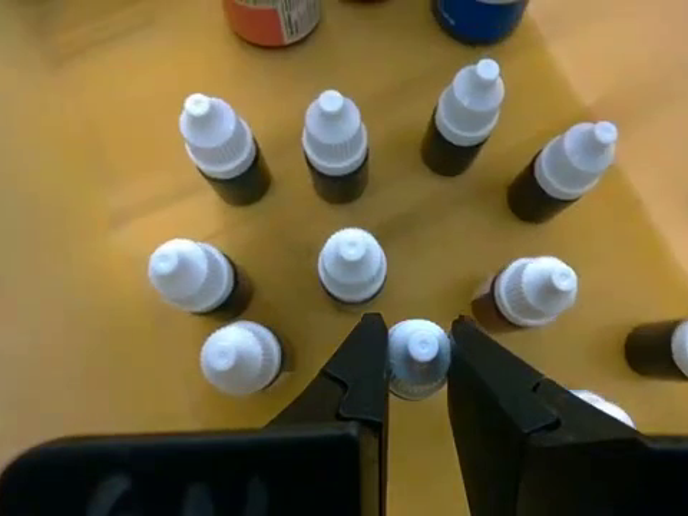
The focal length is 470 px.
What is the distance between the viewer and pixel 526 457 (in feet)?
0.195

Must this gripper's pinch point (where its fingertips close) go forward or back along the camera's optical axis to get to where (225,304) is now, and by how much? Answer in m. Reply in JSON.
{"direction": "forward", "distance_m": 0.023}

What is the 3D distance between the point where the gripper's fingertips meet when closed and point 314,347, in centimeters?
5.1

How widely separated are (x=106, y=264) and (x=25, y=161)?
0.150 ft

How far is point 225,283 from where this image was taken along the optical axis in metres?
0.122

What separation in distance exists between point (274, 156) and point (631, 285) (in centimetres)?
13.1

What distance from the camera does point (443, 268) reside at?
0.502ft

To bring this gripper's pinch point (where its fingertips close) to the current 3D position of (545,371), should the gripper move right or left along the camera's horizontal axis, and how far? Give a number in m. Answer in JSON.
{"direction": "right", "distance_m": 0.045}

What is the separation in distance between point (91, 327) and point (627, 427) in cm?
14.8

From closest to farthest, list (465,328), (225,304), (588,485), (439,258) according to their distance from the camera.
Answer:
(588,485) < (465,328) < (225,304) < (439,258)

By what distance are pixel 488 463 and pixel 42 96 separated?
18.0cm

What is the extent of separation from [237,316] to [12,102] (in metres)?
0.107

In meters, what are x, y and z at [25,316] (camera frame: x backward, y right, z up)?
(-0.152, -0.098, -0.018)

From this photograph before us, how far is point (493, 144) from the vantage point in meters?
0.163

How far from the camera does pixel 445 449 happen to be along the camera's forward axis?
140 millimetres

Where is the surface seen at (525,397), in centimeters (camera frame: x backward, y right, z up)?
(-6.6, 2.7, -2.1)

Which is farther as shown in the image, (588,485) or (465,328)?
(465,328)

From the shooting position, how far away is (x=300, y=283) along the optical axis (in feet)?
0.501

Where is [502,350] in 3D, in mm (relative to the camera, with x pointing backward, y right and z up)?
(-85, 30, -17)

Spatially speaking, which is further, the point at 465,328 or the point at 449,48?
the point at 449,48

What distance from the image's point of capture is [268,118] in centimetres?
16.7

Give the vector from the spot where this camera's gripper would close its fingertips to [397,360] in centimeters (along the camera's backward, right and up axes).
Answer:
(1.4, -1.0, -0.1)

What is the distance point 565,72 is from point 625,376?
114 millimetres

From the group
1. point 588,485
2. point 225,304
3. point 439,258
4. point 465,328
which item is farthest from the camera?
point 439,258

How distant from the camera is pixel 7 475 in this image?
0.125ft

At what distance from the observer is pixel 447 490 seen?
0.137 m

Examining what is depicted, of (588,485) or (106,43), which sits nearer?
(588,485)
